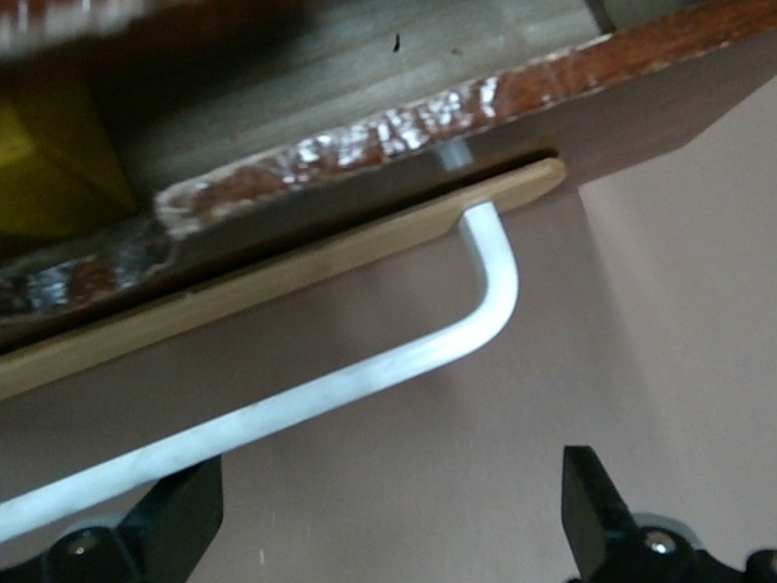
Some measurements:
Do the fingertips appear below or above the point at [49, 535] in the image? In the image, the fingertips are above the point at [49, 535].
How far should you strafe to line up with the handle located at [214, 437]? 35 mm to the left.
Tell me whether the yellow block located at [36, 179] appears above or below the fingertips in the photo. The yellow block located at [36, 179] appears above the fingertips in the photo.
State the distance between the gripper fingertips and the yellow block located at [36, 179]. Around 115 mm, I'd say.
